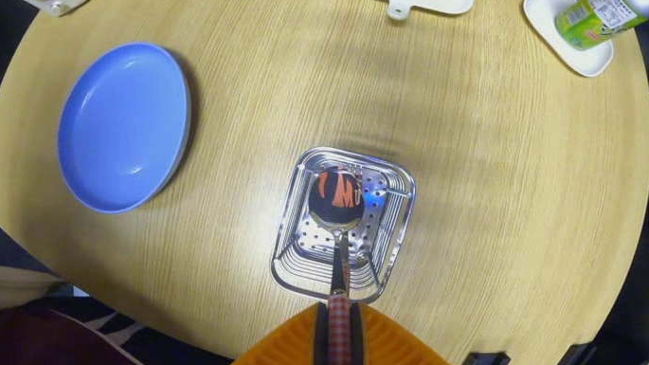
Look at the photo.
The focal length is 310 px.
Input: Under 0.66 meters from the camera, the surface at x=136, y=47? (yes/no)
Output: yes
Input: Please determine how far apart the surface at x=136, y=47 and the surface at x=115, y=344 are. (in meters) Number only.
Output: 0.383
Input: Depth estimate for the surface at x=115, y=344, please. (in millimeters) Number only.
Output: 244
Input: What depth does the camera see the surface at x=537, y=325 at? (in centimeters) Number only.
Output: 25.3
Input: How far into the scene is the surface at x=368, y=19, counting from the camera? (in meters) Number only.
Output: 0.283
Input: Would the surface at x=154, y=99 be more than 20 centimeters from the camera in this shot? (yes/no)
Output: yes
